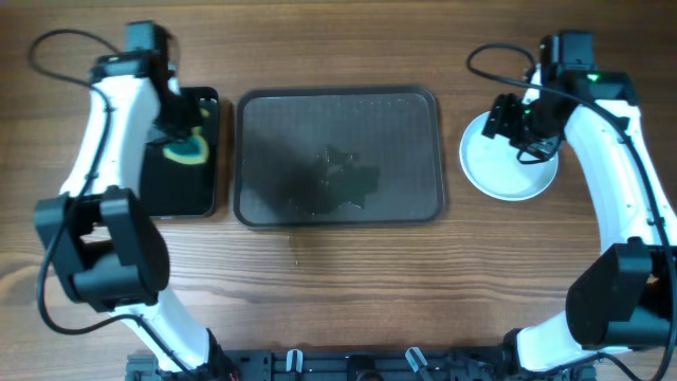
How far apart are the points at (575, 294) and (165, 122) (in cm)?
58.8
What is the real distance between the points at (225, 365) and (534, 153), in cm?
57.0
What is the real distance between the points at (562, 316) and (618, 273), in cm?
16.5
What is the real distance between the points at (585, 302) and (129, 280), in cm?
45.2
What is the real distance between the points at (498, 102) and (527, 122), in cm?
7.4
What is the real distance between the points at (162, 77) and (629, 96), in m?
0.55
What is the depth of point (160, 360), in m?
0.64
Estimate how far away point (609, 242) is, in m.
0.46
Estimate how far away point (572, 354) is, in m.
0.55
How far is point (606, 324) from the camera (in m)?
0.45
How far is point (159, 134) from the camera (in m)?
0.76
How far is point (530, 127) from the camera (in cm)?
67.9
